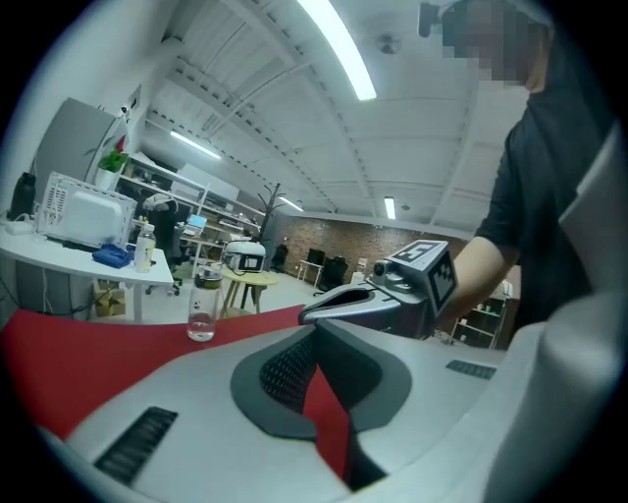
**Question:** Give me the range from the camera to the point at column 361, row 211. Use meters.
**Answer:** 4.97 meters.

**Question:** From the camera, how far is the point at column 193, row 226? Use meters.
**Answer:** 2.38 meters.

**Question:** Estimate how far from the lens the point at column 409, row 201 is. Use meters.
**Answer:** 3.36 meters.

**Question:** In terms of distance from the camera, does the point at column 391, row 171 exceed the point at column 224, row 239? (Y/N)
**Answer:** N.

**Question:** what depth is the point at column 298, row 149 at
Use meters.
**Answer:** 2.62 meters.

